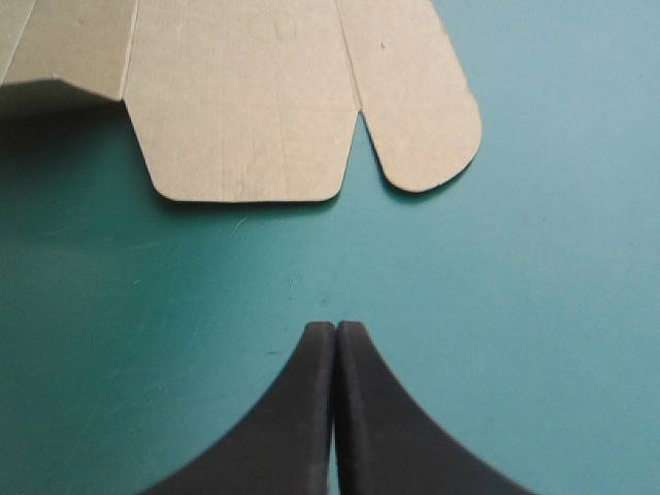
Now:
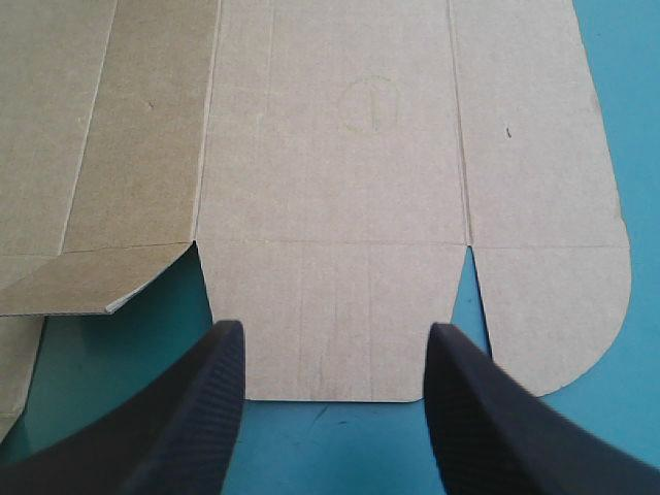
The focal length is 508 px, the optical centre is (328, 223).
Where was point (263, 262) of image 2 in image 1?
[187, 114]
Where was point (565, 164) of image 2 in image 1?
[426, 63]
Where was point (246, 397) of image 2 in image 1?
[176, 198]
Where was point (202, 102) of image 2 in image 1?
[129, 18]
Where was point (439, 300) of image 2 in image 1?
[339, 140]
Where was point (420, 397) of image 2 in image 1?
[329, 196]
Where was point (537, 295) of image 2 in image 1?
[414, 134]
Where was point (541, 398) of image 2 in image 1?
[422, 194]
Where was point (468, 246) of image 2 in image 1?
[359, 111]
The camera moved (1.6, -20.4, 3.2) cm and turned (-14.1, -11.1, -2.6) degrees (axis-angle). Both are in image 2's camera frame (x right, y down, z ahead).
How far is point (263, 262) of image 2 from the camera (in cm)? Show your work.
Match in image 1: (187, 114)
Lens distortion: small
Corrected for the turn = (187, 114) rotated by (14.1, 11.1, 2.6) degrees = (290, -25)
Parallax in y = -25 - 262 = -287 px
Pixels from centre = -25 - 223 = -248 px
Depth = (focal length * move down - pixels from centre * move ahead) / parallax = (508 * (-20.4) - (-248) * 3.2) / (-287) = (-10363.2 - (-793.6)) / (-287) = -9569.6 / (-287) = 33.3 cm
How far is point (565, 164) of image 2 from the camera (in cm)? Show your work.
Match in image 1: (426, 63)
Lens distortion: small
Corrected for the turn = (426, 63) rotated by (14.1, 11.1, 2.6) degrees = (565, -98)
Parallax in y = -98 - 164 = -262 px
Pixels from centre = -98 - 223 = -321 px
Depth = (focal length * move down - pixels from centre * move ahead) / parallax = (508 * (-20.4) - (-321) * 3.2) / (-262) = (-10363.2 - (-1027.2)) / (-262) = -9336 / (-262) = 35.6 cm
